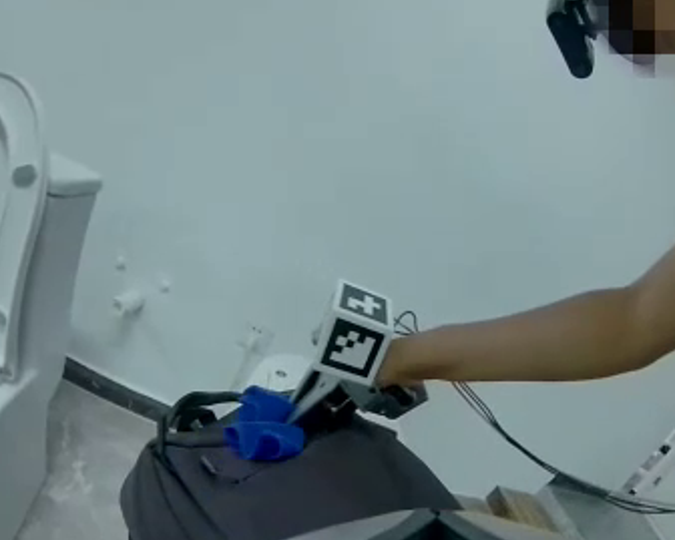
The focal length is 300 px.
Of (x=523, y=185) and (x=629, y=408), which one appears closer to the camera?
(x=523, y=185)

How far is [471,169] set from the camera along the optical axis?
80.5 centimetres

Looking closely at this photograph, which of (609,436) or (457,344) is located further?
(609,436)

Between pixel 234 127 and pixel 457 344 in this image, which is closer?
pixel 457 344

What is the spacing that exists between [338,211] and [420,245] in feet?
0.789

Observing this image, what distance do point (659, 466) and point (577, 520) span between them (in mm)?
1674

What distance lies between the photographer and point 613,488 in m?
1.082

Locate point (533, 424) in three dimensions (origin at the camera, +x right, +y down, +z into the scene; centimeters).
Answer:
(79.2, 61.3, 95.2)

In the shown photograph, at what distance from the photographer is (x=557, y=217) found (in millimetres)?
819

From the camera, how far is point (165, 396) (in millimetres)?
936

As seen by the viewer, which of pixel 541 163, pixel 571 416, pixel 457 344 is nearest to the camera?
pixel 457 344

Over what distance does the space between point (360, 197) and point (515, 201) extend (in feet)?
1.467

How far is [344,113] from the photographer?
78.9 centimetres

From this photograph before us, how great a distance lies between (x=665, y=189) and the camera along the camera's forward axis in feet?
2.533

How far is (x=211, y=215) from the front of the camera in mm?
839

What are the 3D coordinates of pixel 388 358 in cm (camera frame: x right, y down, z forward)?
(5.4, 9.6, 32.4)

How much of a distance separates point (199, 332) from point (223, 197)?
379 millimetres

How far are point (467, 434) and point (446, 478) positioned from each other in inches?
9.70

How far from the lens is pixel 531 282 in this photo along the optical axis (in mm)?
860

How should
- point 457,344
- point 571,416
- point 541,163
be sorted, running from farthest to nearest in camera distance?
point 571,416
point 541,163
point 457,344

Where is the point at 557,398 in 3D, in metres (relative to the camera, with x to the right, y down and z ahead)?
(0.880, 0.488, 0.931)

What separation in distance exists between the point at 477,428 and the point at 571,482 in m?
0.876

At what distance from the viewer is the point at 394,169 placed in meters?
0.813
